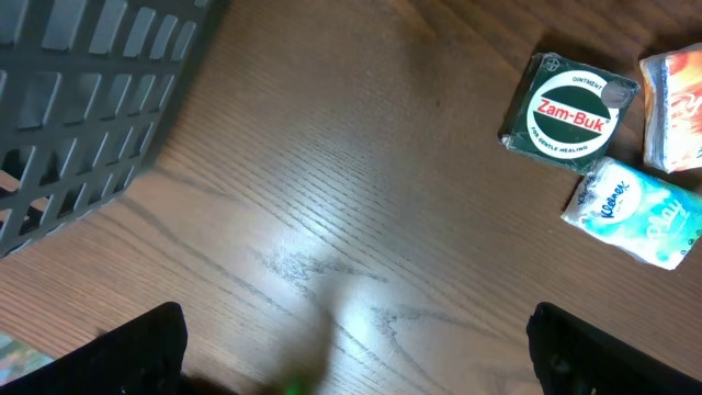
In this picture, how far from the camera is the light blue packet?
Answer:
About 23.3cm from the camera.
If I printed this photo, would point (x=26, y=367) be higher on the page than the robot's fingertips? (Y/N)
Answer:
N.
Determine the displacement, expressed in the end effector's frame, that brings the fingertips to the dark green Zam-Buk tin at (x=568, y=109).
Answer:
Move the gripper 13.9cm right, 2.4cm up and 15.9cm forward.
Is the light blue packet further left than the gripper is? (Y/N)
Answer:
N
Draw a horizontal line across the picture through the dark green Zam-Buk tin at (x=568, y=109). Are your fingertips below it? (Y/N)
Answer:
Y.
